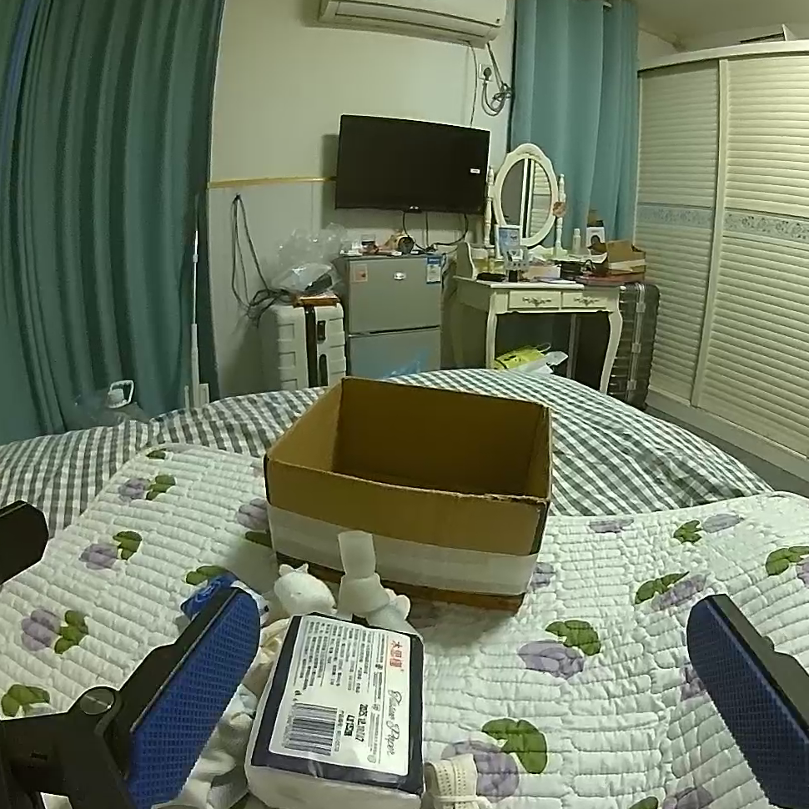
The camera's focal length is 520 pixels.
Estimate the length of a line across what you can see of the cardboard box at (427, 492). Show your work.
Real span ≈ 20.8 cm
Opposite edges: (264, 471), (548, 509)
Span in the image = √((548 - 264)² + (509 - 471)²) = 287 px
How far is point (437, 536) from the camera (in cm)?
36.5
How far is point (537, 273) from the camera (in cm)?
224.3
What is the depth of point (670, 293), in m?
2.537
